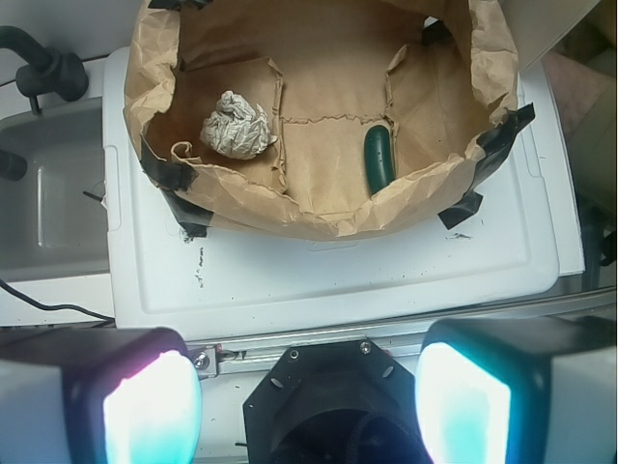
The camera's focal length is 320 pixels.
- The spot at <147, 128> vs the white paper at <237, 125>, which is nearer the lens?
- the spot at <147, 128>
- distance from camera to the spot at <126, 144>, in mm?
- 302 millimetres
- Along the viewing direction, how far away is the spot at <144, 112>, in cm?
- 18 centimetres
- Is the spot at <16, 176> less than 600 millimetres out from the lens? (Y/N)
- Y
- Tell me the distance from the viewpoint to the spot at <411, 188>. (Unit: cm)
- 18 centimetres
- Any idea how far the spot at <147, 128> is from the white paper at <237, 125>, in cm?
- 9 centimetres
